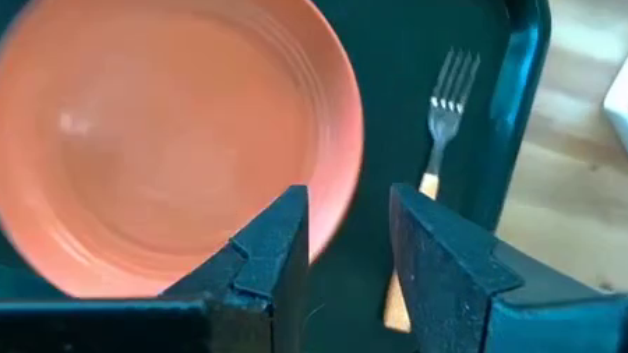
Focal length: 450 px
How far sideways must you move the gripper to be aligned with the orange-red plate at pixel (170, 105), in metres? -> Around 0.112 metres left.
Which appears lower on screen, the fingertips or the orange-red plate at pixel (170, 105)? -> The fingertips are lower in the frame.
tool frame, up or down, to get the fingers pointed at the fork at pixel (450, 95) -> Go down.
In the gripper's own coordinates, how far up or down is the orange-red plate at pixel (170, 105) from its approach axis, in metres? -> It's 0.045 metres down.
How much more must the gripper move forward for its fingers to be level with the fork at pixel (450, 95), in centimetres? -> Something like 23.0 centimetres.
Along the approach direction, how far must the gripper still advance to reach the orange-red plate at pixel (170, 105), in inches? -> Around 8.5 inches to go.
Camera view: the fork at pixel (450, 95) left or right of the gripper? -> From what I can see, right.
